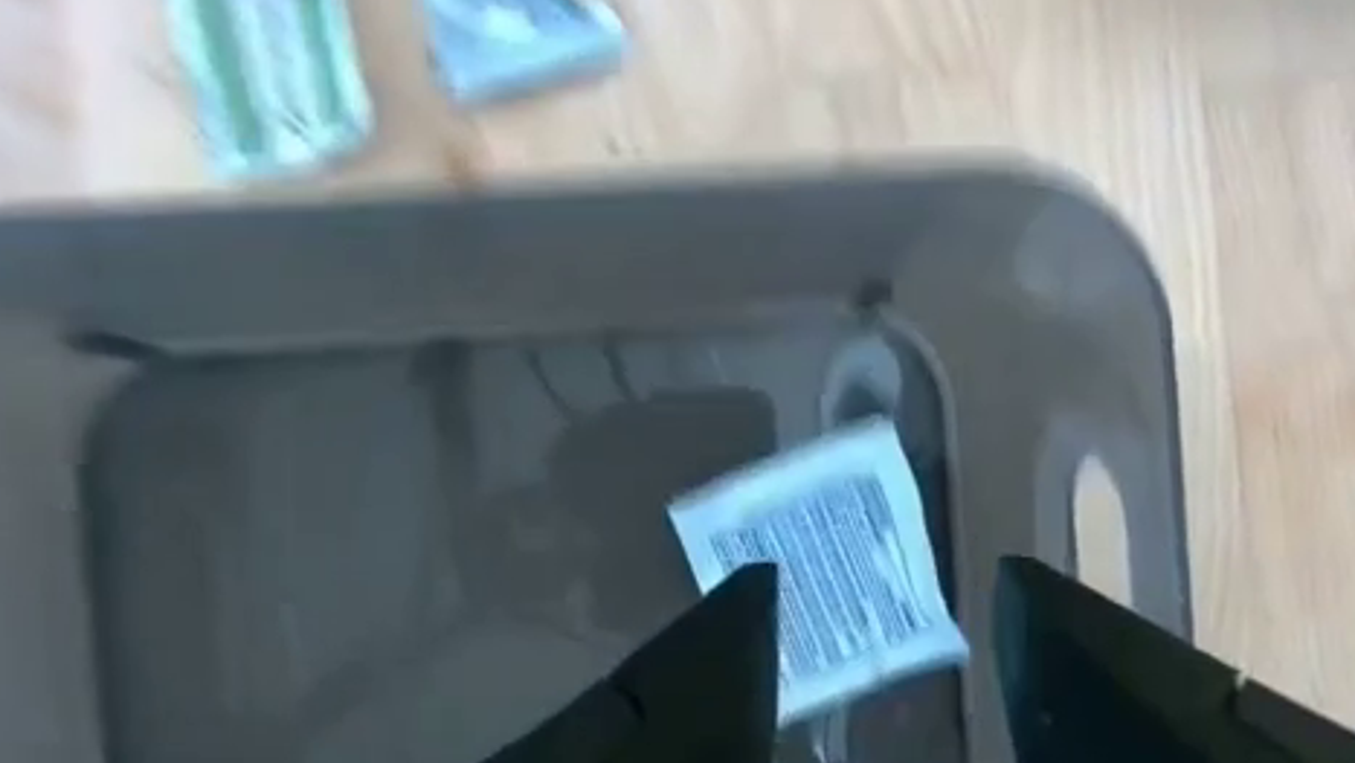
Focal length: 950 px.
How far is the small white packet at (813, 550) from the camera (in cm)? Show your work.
True size ≈ 5.2 cm
Opposite edges: (775, 455), (869, 690)
Size in pixels = √((869 - 775)² + (690 - 455)²) = 253 px
Distance from the camera = focal length × true size / size in pixels = 950 × 5.2 / 253 = 19.5 cm
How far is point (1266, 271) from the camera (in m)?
0.208
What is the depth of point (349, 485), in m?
0.191
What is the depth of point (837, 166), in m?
0.199
